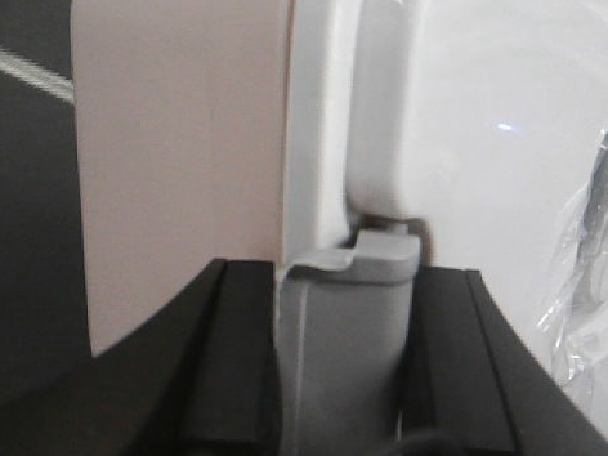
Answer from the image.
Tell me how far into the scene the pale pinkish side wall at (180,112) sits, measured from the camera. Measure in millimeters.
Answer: 133 mm
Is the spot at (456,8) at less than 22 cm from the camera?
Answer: yes
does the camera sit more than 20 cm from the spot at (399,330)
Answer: no
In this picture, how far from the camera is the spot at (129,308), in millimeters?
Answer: 168 mm
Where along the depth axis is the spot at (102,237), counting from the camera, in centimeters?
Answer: 16.7 cm
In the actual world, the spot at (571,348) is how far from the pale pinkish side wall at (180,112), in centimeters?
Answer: 17.3 cm
